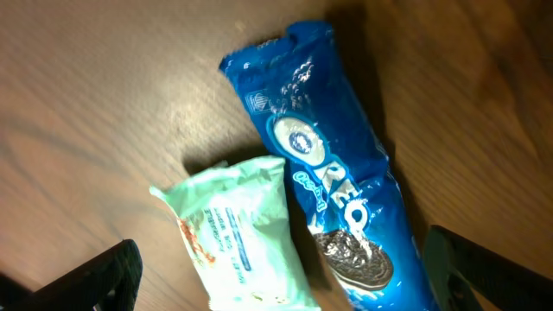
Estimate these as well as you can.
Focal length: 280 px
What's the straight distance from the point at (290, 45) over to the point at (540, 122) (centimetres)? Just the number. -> 13.1
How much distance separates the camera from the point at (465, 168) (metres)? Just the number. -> 0.155
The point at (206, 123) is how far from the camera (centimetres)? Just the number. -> 16.9
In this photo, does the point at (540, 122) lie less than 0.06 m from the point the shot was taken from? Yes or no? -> No.
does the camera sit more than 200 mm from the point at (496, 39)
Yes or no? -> No.
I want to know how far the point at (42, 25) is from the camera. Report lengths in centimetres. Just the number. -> 16.0
